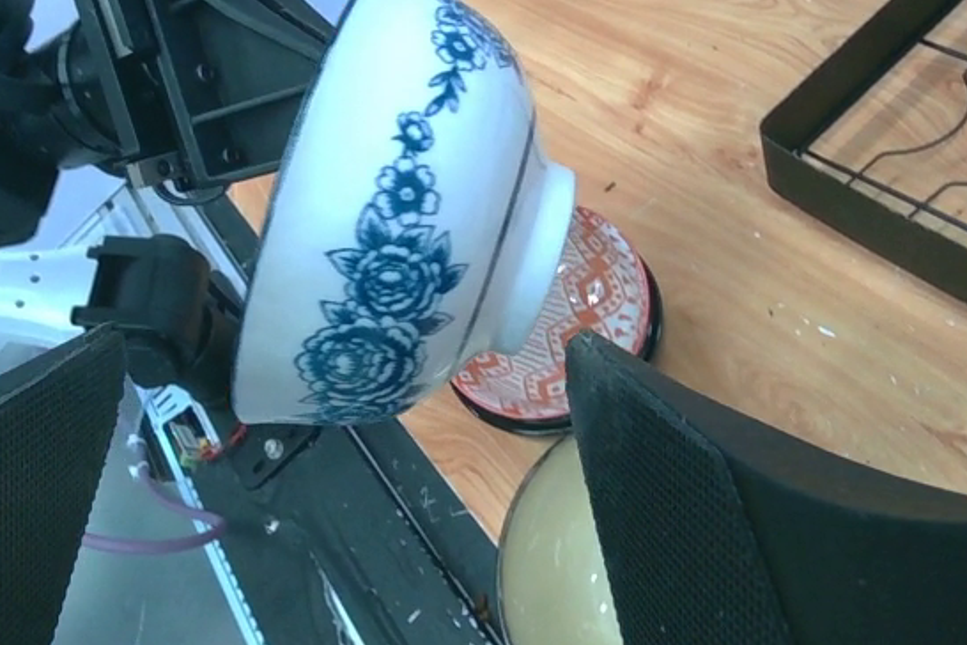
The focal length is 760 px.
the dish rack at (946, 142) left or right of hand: Right.
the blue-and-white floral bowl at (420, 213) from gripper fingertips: 3.0 cm.
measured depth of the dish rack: 41.9 cm.
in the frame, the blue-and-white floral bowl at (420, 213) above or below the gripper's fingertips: Above.
